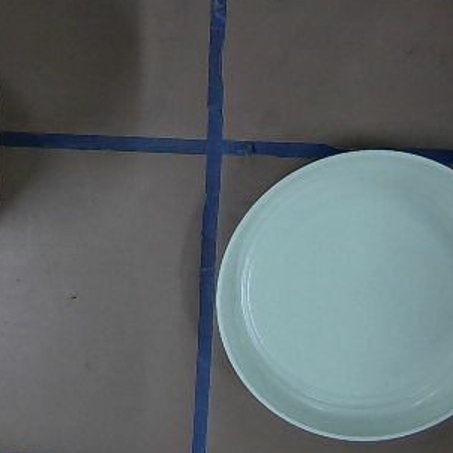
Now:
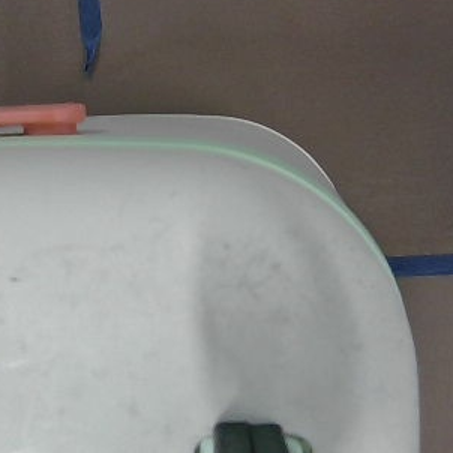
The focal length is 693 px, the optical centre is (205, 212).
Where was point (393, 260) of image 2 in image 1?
[47, 135]
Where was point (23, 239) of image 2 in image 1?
out of view
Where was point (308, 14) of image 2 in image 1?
out of view
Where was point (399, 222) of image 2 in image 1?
[52, 108]
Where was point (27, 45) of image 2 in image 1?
out of view
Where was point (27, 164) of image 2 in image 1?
out of view
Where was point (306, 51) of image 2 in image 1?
out of view
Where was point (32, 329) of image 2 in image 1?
out of view
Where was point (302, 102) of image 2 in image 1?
out of view
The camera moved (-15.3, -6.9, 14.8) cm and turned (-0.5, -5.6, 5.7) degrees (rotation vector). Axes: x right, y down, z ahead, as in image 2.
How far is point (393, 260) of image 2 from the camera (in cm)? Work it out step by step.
Same point in image 1: (47, 135)
Lens distortion: small
With the camera's turn undone = (47, 135) rotated by (0.5, 5.6, -5.7) degrees = (110, 143)
Disparity in x = 110 - 393 = -283 px
Pixels from centre = 110 - 205 = -95 px
Depth = (focal length * move right - pixels from centre * move ahead) / disparity = (693 * (-15.3) - (-95) * 14.8) / (-283) = (-10602.9 - (-1406)) / (-283) = -9196.9 / (-283) = 32.5 cm
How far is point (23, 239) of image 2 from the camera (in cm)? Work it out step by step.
Same point in image 1: out of view, so can't triangulate
Depth ≈ 15.9 cm
